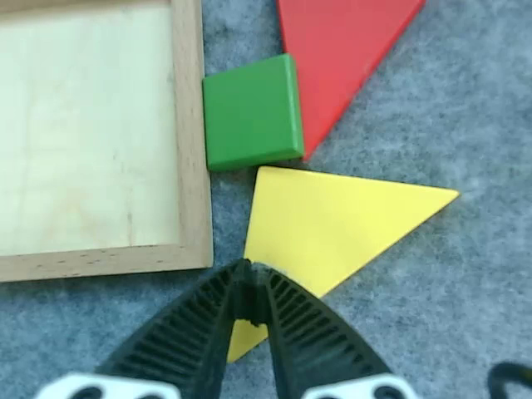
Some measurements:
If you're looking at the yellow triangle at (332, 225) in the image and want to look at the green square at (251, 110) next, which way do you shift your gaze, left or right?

left

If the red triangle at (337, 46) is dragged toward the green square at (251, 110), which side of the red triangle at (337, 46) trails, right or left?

right

